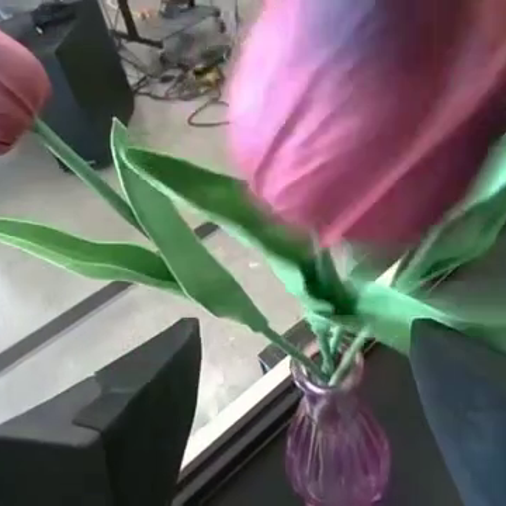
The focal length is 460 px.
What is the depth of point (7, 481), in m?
0.039
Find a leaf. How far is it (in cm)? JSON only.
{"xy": [101, 260], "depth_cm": 16.3}
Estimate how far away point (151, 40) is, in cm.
281.7
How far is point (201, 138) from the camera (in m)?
2.195
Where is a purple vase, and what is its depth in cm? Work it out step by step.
Position in the image: (339, 449)
Opposite edges: (288, 430), (383, 430)
Apparent size = 383 − 288 = 95 px
Actual size ≈ 5.7 cm
Depth = focal length × actual size / apparent size = 460 × 5.7 / 95 = 27.6 cm
